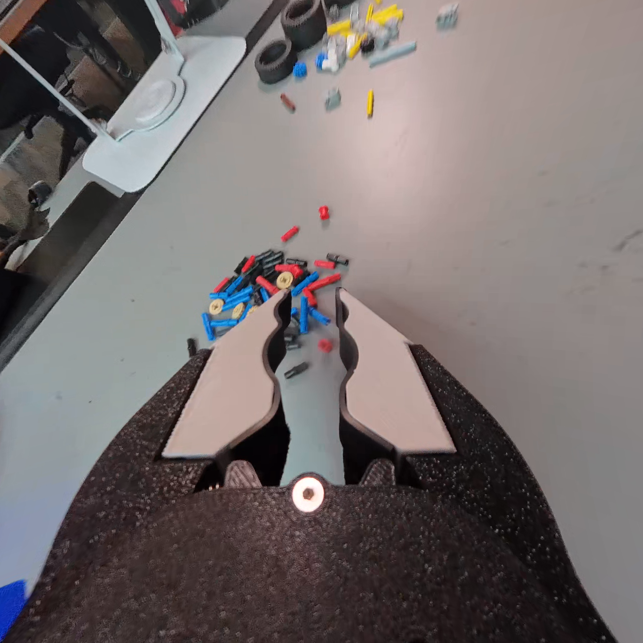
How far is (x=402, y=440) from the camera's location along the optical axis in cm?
6.6

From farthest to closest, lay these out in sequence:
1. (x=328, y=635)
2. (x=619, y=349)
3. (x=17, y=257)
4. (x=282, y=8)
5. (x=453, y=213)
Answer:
(x=17, y=257) > (x=282, y=8) > (x=453, y=213) > (x=619, y=349) > (x=328, y=635)

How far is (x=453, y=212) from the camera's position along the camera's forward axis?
17.7cm

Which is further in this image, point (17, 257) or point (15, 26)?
point (15, 26)

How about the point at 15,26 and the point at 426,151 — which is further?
the point at 15,26

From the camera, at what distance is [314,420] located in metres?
0.17

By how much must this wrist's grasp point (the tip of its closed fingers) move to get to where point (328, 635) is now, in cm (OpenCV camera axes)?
(0.1, 5.7, -11.6)

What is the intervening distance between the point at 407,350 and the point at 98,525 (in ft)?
0.29

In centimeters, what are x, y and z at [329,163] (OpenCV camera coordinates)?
(0.7, -13.1, 22.4)

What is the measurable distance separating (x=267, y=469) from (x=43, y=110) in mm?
2341

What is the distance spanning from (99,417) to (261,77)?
35.5cm

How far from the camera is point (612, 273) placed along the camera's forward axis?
139 mm

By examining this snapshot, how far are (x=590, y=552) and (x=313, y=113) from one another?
33.9 cm

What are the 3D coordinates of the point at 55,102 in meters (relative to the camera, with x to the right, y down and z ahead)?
(-1.510, -1.245, 1.532)

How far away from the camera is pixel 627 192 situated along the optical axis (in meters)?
0.15

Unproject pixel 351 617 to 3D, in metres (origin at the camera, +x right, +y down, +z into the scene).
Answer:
(0.004, 0.042, 0.038)

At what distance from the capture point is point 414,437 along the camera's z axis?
0.07 m

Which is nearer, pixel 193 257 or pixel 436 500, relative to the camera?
pixel 436 500

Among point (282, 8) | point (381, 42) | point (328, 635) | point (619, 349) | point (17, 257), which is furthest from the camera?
point (17, 257)

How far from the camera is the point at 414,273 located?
0.17 meters

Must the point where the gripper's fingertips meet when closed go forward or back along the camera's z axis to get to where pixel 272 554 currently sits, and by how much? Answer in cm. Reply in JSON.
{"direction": "back", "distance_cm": 10.8}

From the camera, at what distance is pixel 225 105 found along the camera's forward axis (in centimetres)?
29.7

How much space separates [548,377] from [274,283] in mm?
176

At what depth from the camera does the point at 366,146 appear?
216mm

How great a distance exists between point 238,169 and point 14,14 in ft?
4.56

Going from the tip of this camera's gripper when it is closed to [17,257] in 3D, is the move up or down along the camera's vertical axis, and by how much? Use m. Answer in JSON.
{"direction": "up", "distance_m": 0.068}

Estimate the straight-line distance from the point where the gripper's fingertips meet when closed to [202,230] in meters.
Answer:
0.16
